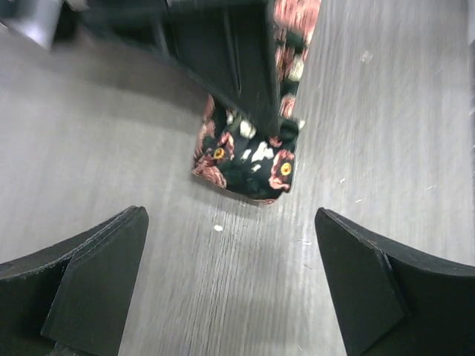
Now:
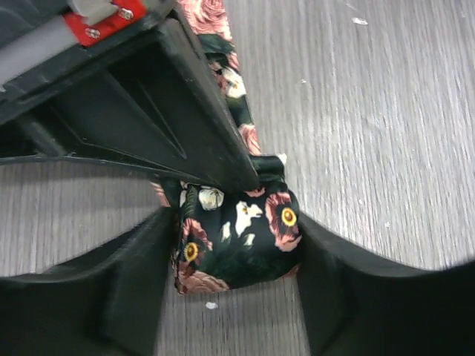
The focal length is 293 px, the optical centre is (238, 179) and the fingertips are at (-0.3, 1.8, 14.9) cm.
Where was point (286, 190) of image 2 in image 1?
[293, 152]
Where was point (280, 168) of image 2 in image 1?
[296, 130]
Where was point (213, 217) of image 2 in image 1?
[243, 141]
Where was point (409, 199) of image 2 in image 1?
[378, 186]
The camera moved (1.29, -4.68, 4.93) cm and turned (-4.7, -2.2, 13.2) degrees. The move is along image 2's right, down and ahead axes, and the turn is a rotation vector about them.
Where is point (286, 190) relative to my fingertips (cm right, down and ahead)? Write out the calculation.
Same point in image 1: (293, 152)
Lens distortion: small
Corrected for the turn = (293, 152) rotated by (4.7, 2.2, -13.2) degrees = (295, 114)
Shift in y = 114 - 190 = -76 px
Pixels from centre = 114 - 179 = -65 px
Depth = (focal length * move down - pixels from centre * move ahead) / shift = (293 * (-4.68) - (-65) * 4.93) / (-76) = (-1371.24 - (-320.45)) / (-76) = -1050.79 / (-76) = 13.8 cm
Right of the camera = (x - centre x) * depth / focal length = (286 - 238) * 13.8 / 293 = 2.3 cm
Down from the camera = (y - centre y) * depth / focal length = (190 - 179) * 13.8 / 293 = 0.5 cm
Offset = (right, down, depth) - fingertips = (2.3, 0.5, 13.8) - (-0.3, 1.8, 14.9) = (2.6, -1.3, -1.1) cm
If I closed now, would that point be between the fingertips? maybe
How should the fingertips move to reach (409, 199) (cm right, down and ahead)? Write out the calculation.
Same point in image 1: (378, 186)
Lens distortion: small
Corrected for the turn = (378, 186) rotated by (4.7, 2.2, -13.2) degrees = (388, 128)
Shift in y = 128 - 199 = -71 px
Pixels from centre = 128 - 179 = -51 px
Depth = (focal length * move down - pixels from centre * move ahead) / shift = (293 * (-4.68) - (-51) * 4.93) / (-71) = (-1371.24 - (-251.43)) / (-71) = -1119.81 / (-71) = 15.8 cm
Right of the camera ≈ 9.4 cm
Down from the camera ≈ 1.1 cm
Offset = (right, down, depth) - fingertips = (9.4, 1.1, 15.8) - (-0.3, 1.8, 14.9) = (9.7, -0.7, 0.9) cm
If I closed now, would that point be between the fingertips? no
